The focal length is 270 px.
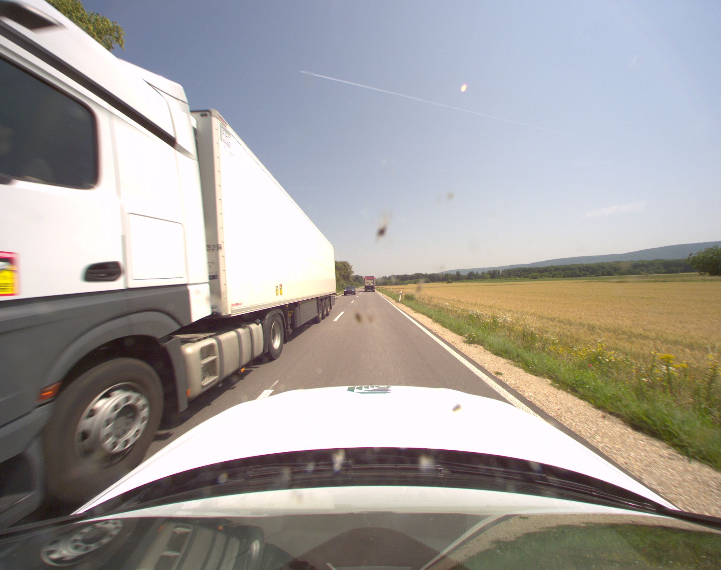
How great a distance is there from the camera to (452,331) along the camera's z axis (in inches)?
356

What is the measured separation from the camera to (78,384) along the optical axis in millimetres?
2143

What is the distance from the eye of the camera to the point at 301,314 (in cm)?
878

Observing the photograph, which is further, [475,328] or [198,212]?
[475,328]

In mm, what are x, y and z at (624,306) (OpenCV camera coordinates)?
(13592, 1176, 14165)

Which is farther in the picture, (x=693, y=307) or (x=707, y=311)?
(x=693, y=307)

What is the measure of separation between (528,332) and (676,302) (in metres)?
14.7

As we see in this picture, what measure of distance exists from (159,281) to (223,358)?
5.36 ft

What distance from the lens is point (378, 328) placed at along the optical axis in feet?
31.6

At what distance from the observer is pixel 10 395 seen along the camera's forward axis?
1956mm

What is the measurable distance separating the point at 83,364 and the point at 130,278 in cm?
73

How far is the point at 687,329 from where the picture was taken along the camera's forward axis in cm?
755

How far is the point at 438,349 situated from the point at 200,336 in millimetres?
4756

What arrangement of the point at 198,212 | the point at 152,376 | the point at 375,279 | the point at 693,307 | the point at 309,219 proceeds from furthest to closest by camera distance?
the point at 375,279 → the point at 693,307 → the point at 309,219 → the point at 198,212 → the point at 152,376

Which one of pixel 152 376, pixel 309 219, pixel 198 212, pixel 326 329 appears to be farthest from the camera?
pixel 309 219

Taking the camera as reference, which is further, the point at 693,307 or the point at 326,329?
the point at 693,307

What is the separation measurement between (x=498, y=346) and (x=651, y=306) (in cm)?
1369

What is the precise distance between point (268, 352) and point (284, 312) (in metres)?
1.35

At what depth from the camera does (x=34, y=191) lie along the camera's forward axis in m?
2.22

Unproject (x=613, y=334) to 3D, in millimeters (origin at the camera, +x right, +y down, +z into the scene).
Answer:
(7017, 1420, 7641)

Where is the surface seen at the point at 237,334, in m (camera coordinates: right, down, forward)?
(-1.99, 0.79, 4.19)

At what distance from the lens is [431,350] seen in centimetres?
618

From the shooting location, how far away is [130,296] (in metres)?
2.37
